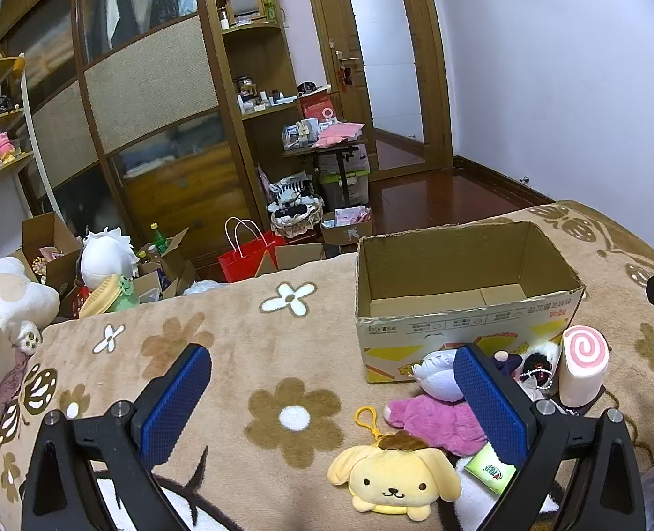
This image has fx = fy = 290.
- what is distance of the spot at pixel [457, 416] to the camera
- 22.1cm
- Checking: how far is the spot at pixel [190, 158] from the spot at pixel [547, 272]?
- 146.2cm
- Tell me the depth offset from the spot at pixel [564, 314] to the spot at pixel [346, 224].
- 110.1cm
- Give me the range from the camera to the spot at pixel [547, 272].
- 28.1cm
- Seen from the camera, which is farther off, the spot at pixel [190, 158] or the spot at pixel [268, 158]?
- the spot at pixel [268, 158]
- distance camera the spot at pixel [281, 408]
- 30.6cm
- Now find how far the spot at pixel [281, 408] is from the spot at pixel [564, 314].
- 33.3cm
